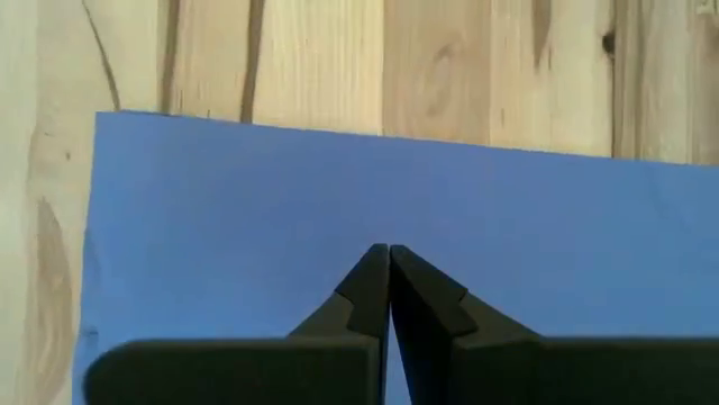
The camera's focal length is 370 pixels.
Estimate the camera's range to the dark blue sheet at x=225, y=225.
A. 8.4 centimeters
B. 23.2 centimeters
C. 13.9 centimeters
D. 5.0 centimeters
C
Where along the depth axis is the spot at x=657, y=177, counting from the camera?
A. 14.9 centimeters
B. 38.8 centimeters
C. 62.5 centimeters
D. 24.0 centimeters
A
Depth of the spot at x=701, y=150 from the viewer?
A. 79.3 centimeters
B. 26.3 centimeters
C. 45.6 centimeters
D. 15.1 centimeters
D
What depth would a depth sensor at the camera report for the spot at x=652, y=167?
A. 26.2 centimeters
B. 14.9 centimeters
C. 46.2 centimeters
B
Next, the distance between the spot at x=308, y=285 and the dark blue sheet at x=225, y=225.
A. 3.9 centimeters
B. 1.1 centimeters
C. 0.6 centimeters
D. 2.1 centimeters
A
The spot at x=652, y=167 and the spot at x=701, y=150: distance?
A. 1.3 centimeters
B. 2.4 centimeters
B
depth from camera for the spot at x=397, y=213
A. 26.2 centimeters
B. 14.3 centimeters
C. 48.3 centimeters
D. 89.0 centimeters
B
